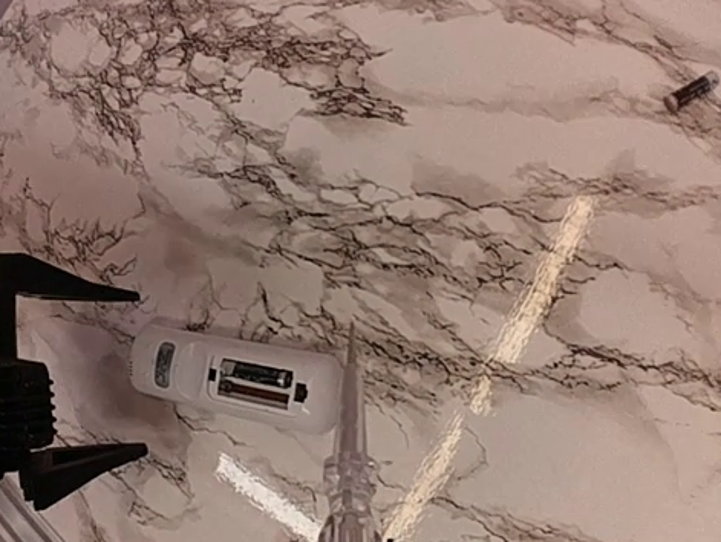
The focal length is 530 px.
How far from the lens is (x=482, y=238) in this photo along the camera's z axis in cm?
28.8

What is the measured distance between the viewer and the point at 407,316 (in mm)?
290

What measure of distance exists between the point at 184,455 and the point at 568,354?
0.786ft

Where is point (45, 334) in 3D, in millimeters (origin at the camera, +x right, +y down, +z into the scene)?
(-249, 48, 363)

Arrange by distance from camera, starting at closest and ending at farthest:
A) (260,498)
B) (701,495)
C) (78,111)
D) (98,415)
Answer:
(701,495), (260,498), (98,415), (78,111)

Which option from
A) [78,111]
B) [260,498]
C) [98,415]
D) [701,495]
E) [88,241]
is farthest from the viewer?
[78,111]

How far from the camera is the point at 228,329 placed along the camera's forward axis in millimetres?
319

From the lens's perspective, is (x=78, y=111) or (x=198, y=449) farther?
(x=78, y=111)

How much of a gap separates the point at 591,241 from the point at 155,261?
0.28 m

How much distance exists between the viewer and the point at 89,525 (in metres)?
0.32

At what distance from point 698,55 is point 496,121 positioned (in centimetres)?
14.7

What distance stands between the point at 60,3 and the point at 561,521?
2.088 feet

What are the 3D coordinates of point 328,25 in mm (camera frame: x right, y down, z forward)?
(-21, -174, 346)

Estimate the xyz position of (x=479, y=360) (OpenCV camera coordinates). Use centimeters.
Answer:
(6.4, 4.7, 27.5)

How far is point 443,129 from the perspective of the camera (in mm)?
307

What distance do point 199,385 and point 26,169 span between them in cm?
28.9

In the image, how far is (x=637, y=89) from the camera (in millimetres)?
279

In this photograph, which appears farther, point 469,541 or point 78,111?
point 78,111

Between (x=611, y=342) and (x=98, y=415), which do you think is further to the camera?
(x=98, y=415)

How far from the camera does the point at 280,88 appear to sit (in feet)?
1.13

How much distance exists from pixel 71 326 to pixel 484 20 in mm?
366

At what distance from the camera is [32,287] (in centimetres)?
23.9

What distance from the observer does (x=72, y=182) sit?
0.39 metres
